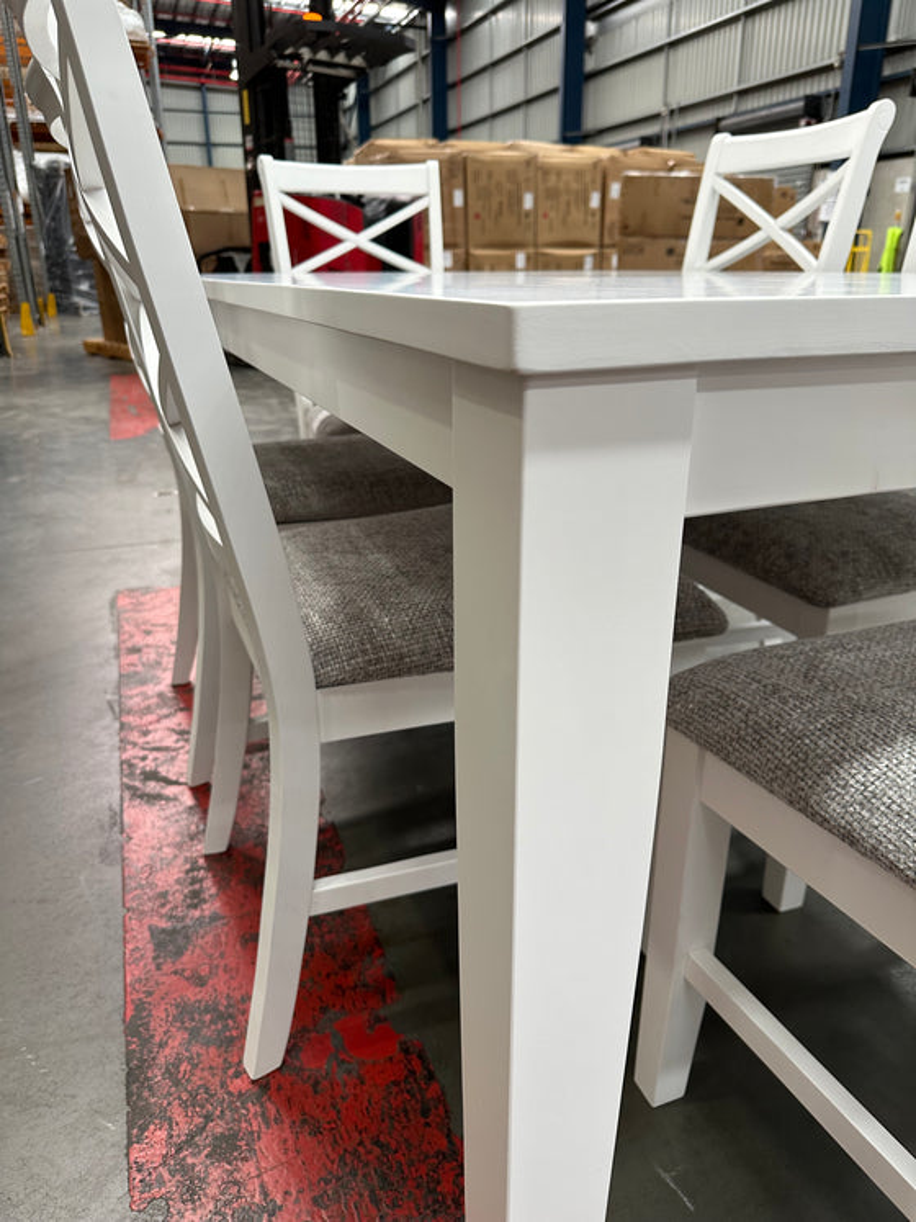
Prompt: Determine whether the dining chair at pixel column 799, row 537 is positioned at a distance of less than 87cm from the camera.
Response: nope

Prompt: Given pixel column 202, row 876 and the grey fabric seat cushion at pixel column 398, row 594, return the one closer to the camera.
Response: The grey fabric seat cushion at pixel column 398, row 594, it seems.

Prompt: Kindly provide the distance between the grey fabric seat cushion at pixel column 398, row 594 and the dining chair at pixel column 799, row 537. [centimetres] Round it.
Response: It comes to 46cm.

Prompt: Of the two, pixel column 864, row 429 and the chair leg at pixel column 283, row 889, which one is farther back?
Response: Farther: the chair leg at pixel column 283, row 889

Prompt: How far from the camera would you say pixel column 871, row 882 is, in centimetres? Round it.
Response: 98cm.

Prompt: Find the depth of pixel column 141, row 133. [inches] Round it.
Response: That's 38in.

